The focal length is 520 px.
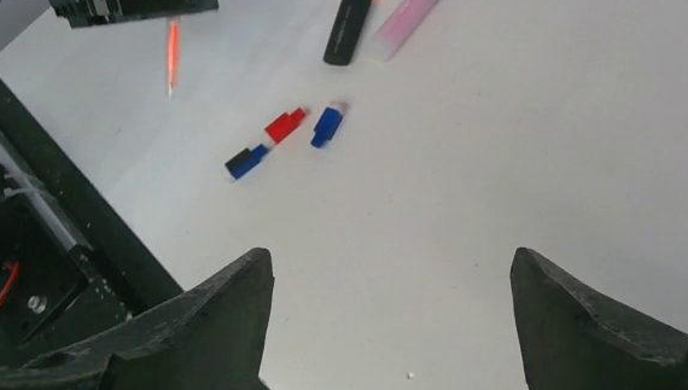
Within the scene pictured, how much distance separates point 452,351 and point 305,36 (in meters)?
0.303

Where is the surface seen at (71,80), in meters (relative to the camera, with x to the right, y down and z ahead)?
(-0.274, -0.116, 0.558)

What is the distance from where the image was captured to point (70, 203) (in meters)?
0.488

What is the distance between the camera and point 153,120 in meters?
0.495

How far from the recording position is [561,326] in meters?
0.100

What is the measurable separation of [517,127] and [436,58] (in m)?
0.094

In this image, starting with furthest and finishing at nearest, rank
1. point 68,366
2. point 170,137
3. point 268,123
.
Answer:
1. point 170,137
2. point 268,123
3. point 68,366

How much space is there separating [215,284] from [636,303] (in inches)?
10.79

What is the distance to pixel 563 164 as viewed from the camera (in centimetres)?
34.4

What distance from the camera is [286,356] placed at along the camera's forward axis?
1.173 feet

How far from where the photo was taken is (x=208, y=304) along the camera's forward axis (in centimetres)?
10.2

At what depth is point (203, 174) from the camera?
448mm

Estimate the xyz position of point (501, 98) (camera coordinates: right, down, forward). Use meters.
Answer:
(0.119, -0.072, 0.381)

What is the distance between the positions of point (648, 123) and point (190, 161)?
36.0 cm

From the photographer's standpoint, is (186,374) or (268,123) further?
(268,123)

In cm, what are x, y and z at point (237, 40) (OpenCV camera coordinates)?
(-9.9, -14.5, 50.3)

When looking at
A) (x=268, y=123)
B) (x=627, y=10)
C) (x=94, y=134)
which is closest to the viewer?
(x=627, y=10)

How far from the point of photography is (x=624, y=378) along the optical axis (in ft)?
0.238

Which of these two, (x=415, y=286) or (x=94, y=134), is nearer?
(x=415, y=286)

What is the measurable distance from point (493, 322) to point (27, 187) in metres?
0.425

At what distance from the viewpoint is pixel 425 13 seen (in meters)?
0.435

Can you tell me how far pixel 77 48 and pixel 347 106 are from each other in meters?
0.329
